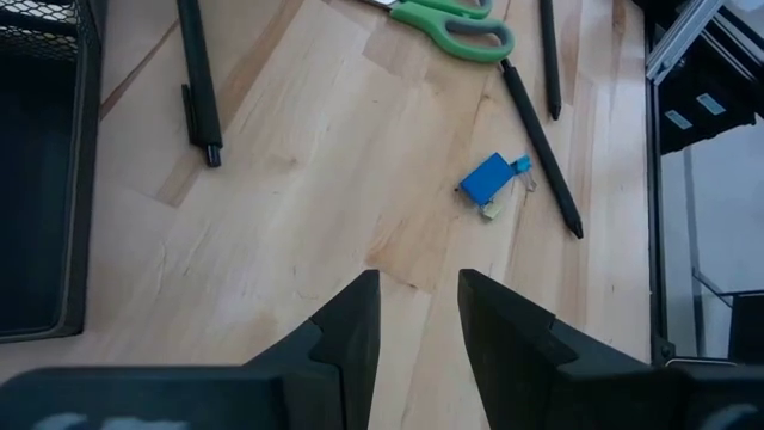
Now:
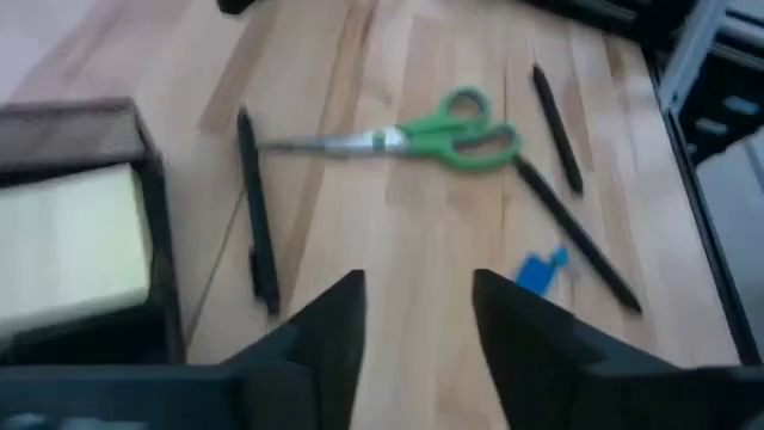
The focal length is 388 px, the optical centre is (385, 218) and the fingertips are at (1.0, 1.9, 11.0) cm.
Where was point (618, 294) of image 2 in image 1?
[566, 216]
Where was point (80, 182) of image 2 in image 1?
out of view
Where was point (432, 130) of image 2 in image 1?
[427, 4]
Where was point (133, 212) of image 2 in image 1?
out of view
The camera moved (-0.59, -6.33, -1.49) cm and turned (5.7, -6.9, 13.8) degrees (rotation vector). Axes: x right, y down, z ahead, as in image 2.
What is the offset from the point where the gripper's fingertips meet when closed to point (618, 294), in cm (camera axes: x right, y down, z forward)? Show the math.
Same point in image 1: (566, 216)
Lens distortion: small
Without the rotation = (566, 216) rotated by (-5.7, 6.9, -13.8) degrees = (624, 204)
Disparity in y = 204 − 294 = -90 px
Pixels from centre = 204 − 218 = -14 px
Depth = (focal length × move down − pixels from centre × move ahead) / disparity = (388 × (-6.33) − (-14) × (-1.49)) / (-90) = (-2456.04 − 20.86) / (-90) = -2476.9 / (-90) = 27.5 cm
Right of the camera ≈ 16.7 cm
Down from the camera ≈ 5.5 cm
Offset = (right, down, depth) − fingertips = (16.7, 5.5, 27.5) − (1.0, 1.9, 11.0) = (15.7, 3.6, 16.5) cm
Between the fingers? no
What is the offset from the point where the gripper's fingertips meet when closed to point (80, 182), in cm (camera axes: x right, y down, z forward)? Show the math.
Same point in image 1: out of view, so can't triangulate
Estimated depth ≈ 19.9 cm
Right of the camera ≈ -15.9 cm
Down from the camera ≈ -1.9 cm
Offset = (right, down, depth) − fingertips = (-15.9, -1.9, 19.9) − (1.0, 1.9, 11.0) = (-16.9, -3.8, 8.9) cm
Between the fingers? no
